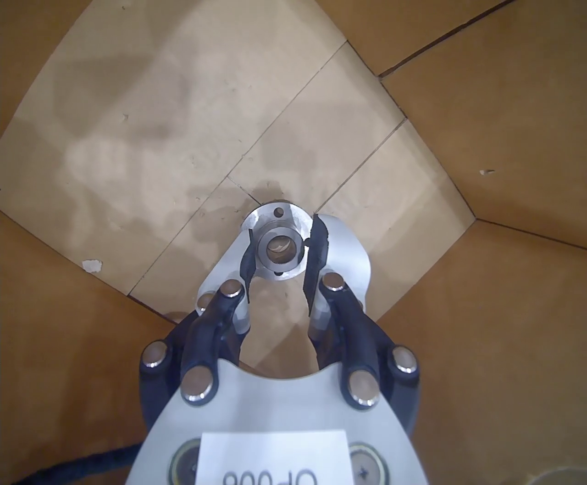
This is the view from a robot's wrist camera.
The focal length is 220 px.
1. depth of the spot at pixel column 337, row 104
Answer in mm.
The camera is 137mm from the spot at pixel column 337, row 104.
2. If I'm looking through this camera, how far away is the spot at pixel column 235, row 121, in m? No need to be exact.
Close to 0.13m.
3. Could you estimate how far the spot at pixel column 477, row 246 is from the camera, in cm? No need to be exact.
Depth: 16cm.
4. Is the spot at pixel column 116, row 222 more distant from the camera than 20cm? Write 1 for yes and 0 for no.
0
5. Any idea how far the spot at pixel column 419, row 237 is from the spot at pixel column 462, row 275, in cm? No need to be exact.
About 4cm.
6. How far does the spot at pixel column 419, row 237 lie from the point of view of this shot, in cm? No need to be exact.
17cm or so.
